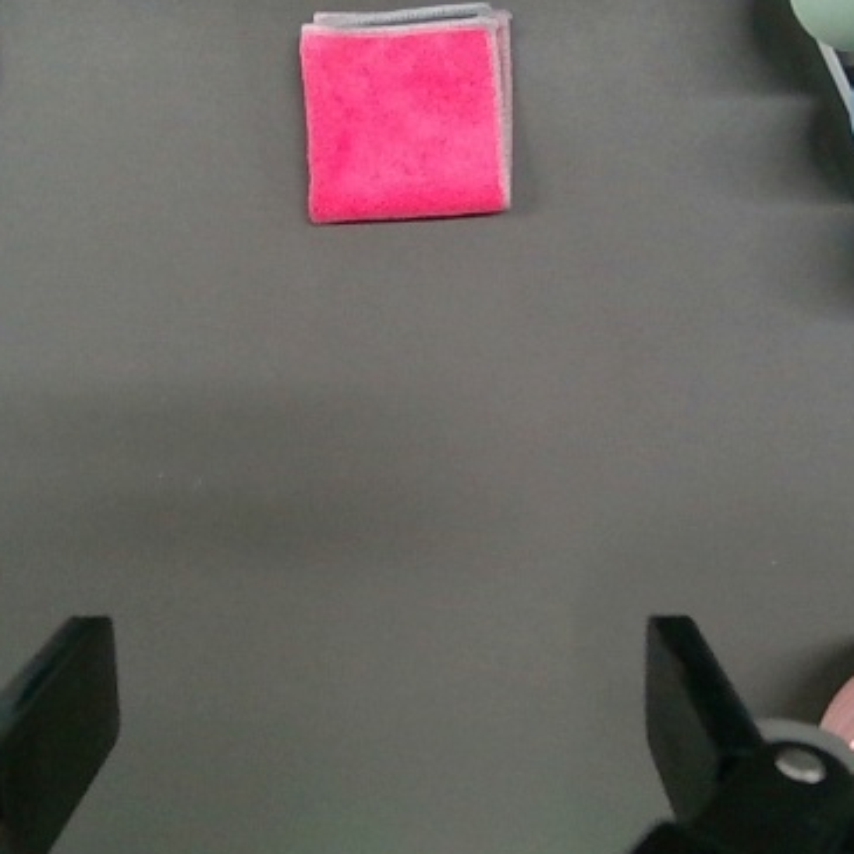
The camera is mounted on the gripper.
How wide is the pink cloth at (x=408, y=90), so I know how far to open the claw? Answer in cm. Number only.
11.8
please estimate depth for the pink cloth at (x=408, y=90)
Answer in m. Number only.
0.526
